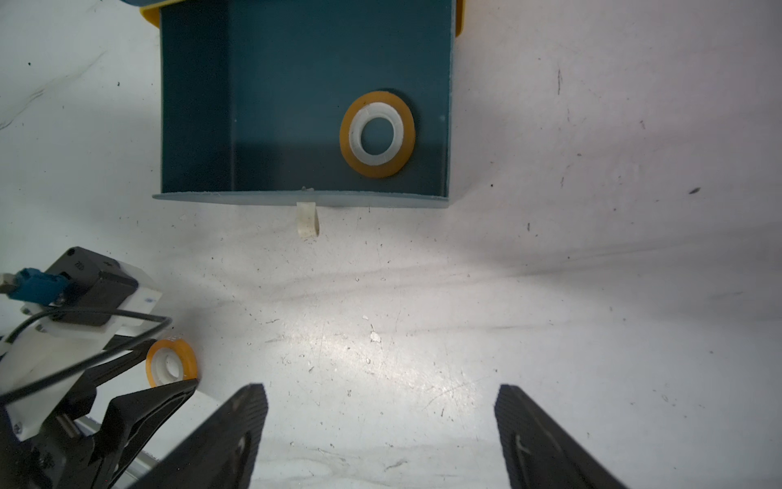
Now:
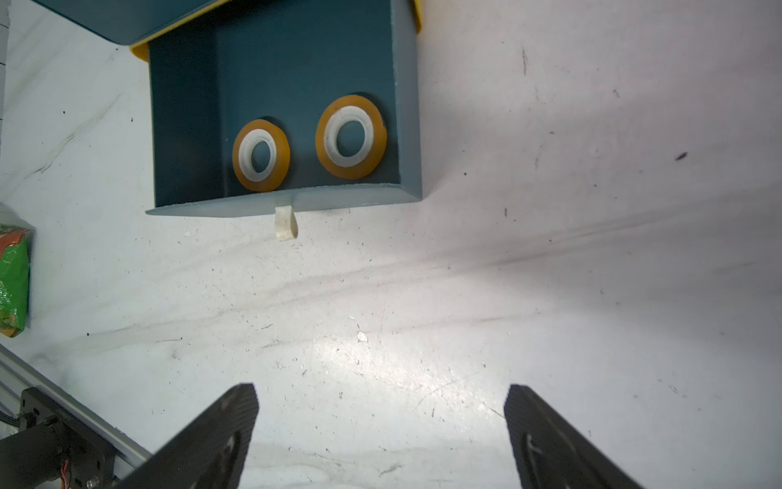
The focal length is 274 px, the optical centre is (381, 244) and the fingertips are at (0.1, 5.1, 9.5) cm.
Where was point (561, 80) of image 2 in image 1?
[592, 105]
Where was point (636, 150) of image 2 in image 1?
[655, 181]
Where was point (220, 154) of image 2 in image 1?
[228, 136]
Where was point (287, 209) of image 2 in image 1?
[310, 206]
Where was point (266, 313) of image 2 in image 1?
[272, 308]
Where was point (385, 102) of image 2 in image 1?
[418, 103]
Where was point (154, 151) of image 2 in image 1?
[161, 129]
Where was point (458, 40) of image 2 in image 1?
[496, 50]
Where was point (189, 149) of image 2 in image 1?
[198, 128]
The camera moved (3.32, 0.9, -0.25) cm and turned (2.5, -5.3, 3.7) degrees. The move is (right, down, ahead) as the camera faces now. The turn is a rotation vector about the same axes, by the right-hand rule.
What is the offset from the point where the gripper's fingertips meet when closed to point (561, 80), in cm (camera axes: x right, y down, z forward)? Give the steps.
In image 1: (592, 105)
Lens distortion: small
Without the rotation = (592, 105) rotated by (-2.5, 5.3, -3.7) degrees = (620, 95)
Parallax in x = 620 - 561 = 59 px
Pixels from centre = 620 - 381 = 239 px
Depth = (focal length * move right - pixels from centre * move ahead) / parallax = (274 * 3.32 - 239 * (-0.25)) / 59 = (909.68 - (-59.75)) / 59 = 969.43 / 59 = 16.4 cm
Right of the camera: about 10.8 cm
Down from the camera: about -9.2 cm
Offset = (right, down, depth) - fingertips = (10.8, -9.2, 16.4) - (0.1, 5.1, 9.5) = (10.7, -14.3, 6.9) cm
If I closed now, would that point be between the fingertips? no
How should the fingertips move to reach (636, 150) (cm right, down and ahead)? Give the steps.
In image 1: (655, 181)
Lens distortion: small
Without the rotation = (655, 181) rotated by (-2.5, 5.3, -3.7) degrees = (702, 168)
Parallax in x = 702 - 636 = 66 px
Pixels from centre = 702 - 381 = 321 px
Depth = (focal length * move right - pixels from centre * move ahead) / parallax = (274 * 3.32 - 321 * (-0.25)) / 66 = (909.68 - (-80.25)) / 66 = 989.93 / 66 = 15.0 cm
Right of the camera: about 14.0 cm
Down from the camera: about -4.8 cm
Offset = (right, down, depth) - fingertips = (14.0, -4.8, 15.0) - (0.1, 5.1, 9.5) = (13.9, -9.9, 5.5) cm
If I closed now, would that point be between the fingertips? no
